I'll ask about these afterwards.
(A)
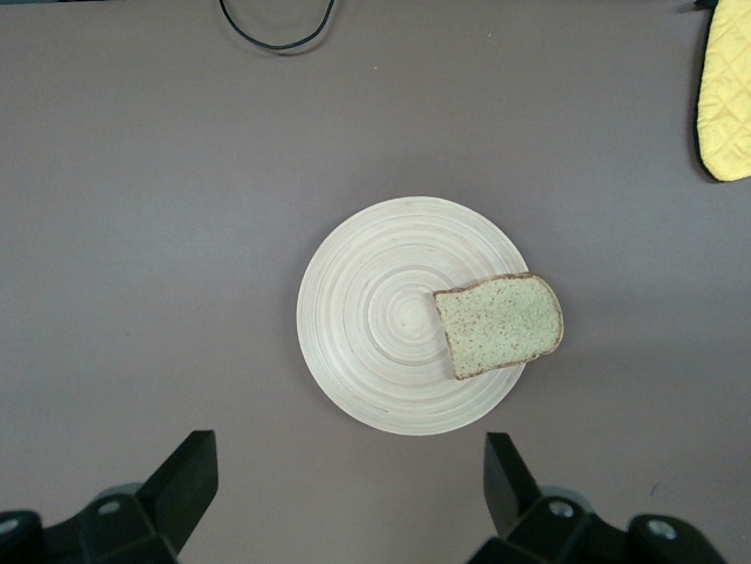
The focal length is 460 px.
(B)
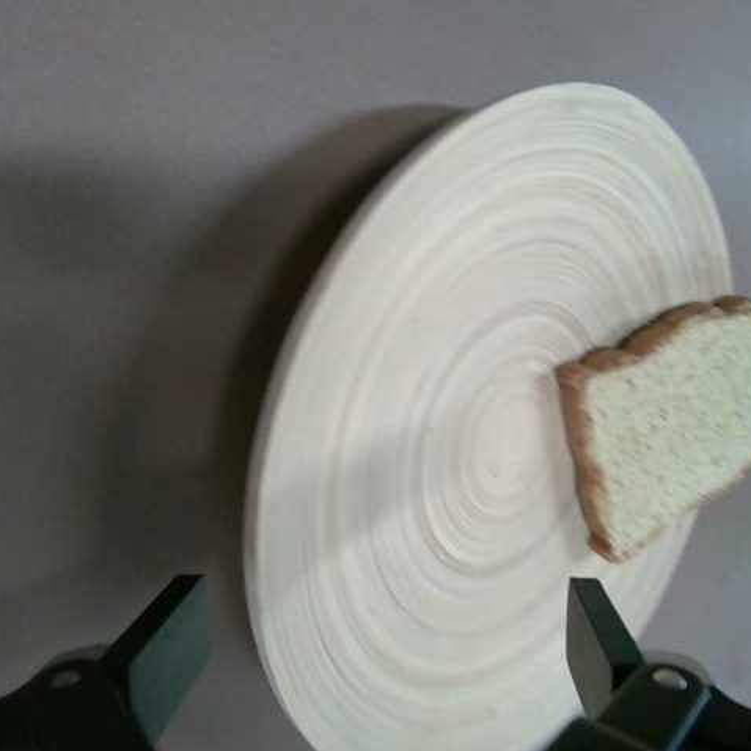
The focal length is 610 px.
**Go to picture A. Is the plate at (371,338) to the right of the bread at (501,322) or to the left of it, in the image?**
left

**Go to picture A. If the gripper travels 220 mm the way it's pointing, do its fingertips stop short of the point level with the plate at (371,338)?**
Yes

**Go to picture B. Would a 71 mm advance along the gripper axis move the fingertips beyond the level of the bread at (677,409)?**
No

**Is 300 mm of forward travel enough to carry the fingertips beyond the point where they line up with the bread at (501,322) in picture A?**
No

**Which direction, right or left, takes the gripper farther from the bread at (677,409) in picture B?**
left

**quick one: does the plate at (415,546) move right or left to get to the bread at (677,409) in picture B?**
right

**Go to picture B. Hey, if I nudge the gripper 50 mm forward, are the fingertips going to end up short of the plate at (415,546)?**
Yes

